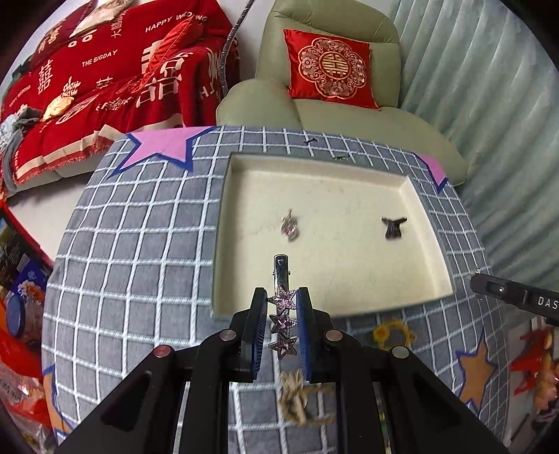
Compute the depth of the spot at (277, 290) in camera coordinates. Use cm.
13.0cm

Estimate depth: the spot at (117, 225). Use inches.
8.7in

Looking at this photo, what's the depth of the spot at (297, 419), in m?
0.148m

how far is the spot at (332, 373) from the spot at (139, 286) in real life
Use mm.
212mm

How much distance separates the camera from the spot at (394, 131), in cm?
67.7cm

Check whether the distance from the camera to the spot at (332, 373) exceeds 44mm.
yes

